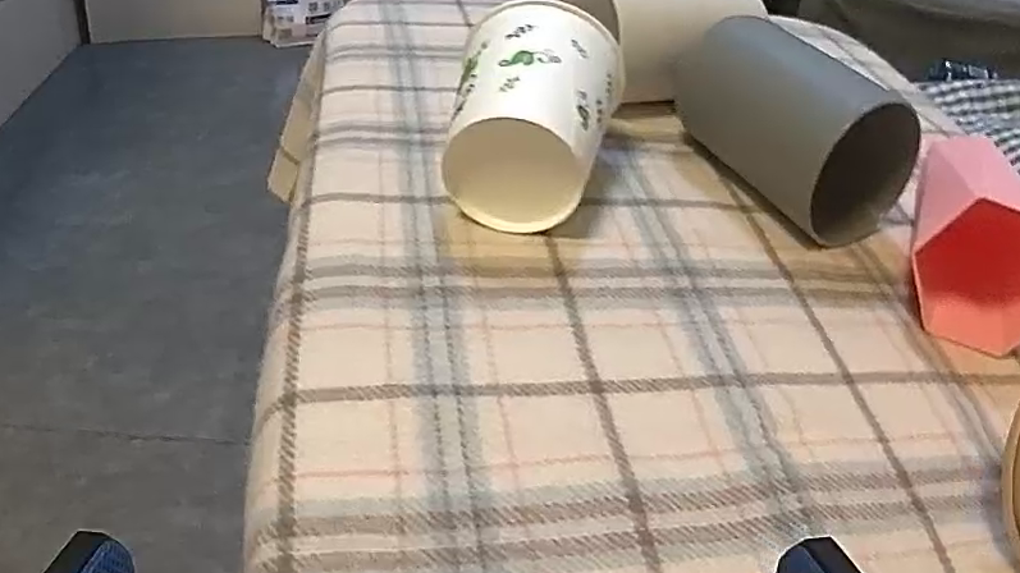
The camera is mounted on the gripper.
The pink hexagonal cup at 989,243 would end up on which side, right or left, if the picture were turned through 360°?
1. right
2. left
1.
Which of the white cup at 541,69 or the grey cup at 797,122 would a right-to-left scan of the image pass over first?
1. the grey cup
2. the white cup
1.
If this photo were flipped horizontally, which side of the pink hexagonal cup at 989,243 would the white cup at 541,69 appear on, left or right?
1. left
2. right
2.
